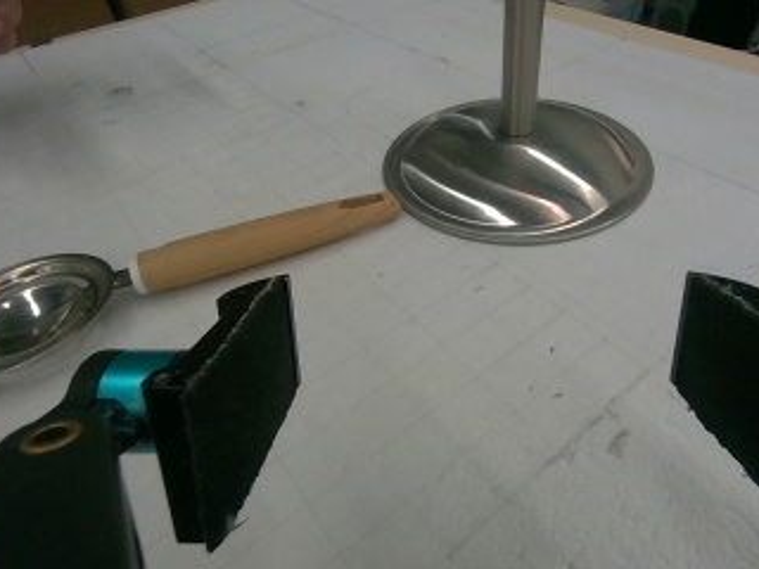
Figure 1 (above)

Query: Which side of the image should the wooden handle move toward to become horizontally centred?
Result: Right
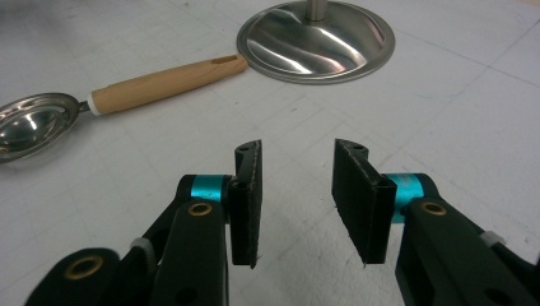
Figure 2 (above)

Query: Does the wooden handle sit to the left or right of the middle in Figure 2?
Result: Left
